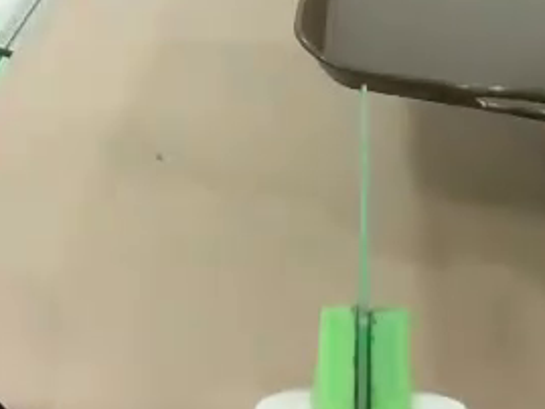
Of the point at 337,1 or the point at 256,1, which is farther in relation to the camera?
the point at 256,1

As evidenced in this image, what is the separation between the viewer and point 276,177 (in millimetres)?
602

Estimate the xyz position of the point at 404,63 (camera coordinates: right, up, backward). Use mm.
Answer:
(77, 82, -417)

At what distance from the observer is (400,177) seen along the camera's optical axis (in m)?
0.608

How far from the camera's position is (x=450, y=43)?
440 millimetres

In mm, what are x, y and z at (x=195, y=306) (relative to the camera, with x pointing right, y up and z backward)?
(-54, -72, -506)

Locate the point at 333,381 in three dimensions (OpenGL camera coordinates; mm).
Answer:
(10, -31, -125)

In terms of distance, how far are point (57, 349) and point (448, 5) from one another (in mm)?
355

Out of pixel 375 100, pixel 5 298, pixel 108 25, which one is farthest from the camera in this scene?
pixel 108 25

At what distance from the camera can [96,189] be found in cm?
58.5

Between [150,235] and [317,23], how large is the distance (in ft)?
0.720

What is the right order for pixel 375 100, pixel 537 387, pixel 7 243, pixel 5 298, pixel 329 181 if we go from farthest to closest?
pixel 375 100 → pixel 329 181 → pixel 7 243 → pixel 5 298 → pixel 537 387

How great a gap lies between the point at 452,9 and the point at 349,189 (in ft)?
0.595

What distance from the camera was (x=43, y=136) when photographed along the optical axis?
629 millimetres

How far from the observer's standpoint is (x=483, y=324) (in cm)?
50.0

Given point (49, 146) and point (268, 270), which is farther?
point (49, 146)

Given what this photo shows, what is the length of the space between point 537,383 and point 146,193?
33.2 centimetres

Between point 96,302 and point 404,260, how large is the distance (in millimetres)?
228

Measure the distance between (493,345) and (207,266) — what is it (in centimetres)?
21.3

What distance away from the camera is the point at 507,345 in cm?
48.8

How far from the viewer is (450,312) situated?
1.663 feet

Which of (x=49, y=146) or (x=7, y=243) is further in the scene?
(x=49, y=146)

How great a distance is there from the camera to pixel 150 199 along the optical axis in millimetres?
580
